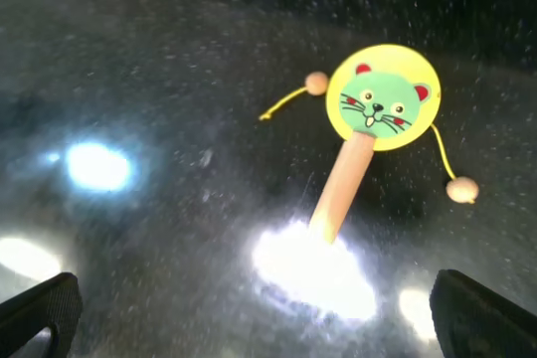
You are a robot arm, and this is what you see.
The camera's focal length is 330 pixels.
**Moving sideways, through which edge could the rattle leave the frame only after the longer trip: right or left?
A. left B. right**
A.

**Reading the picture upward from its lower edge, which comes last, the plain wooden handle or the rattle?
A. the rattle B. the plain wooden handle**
A.

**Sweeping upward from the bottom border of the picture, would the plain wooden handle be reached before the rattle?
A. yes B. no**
A.

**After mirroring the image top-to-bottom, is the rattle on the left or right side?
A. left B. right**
B.

